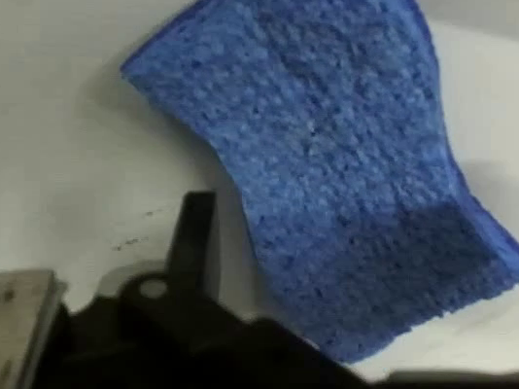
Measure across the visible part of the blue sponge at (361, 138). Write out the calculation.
Real size ≈ 6.1 cm
Edges: (247, 214), (439, 88)
Size in pixels = √((439 − 247)² + (214 − 88)²) = 230 px
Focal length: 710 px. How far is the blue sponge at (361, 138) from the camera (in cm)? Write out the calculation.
Depth = focal length × real size ÷ size in pixels = 710 × 6.1 ÷ 230 = 18.8 cm
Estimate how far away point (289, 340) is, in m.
0.098
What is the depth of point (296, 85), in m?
0.176
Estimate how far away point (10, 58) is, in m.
0.193
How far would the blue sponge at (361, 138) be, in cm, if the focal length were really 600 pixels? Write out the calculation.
Depth = focal length × real size ÷ size in pixels = 600 × 6.1 ÷ 230 = 15.9 cm
